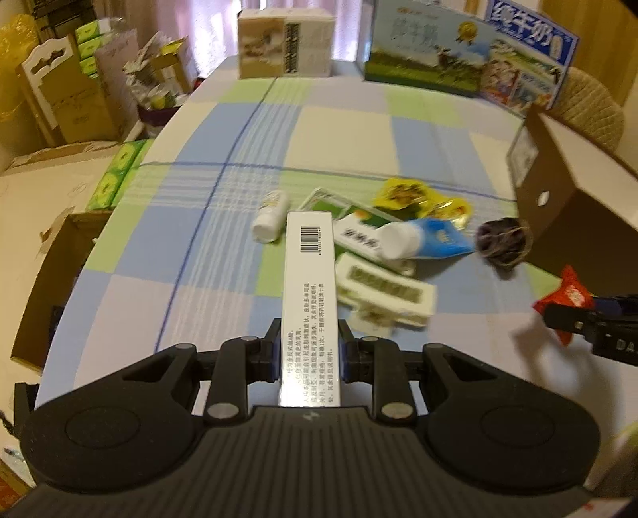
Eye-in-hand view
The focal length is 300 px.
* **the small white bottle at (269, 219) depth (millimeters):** 266
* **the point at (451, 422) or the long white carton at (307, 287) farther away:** long white carton at (307, 287)
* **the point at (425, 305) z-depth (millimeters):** 218
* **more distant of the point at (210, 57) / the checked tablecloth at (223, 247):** point at (210, 57)
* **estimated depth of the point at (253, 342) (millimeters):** 105
